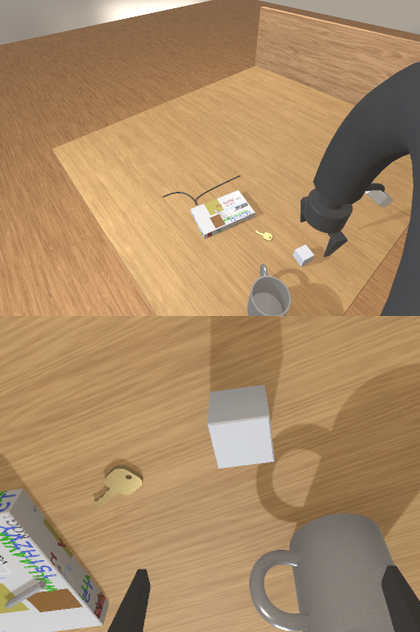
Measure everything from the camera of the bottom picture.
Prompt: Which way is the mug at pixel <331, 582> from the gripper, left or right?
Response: Right

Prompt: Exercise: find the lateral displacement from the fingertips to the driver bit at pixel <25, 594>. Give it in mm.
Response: Left by 166 mm

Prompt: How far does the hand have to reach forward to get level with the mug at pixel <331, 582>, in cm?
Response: 5.4 cm

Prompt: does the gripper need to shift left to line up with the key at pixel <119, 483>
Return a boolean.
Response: True

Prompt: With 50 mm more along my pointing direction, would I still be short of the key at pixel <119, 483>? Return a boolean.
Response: True

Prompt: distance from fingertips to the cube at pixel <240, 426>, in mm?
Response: 71 mm

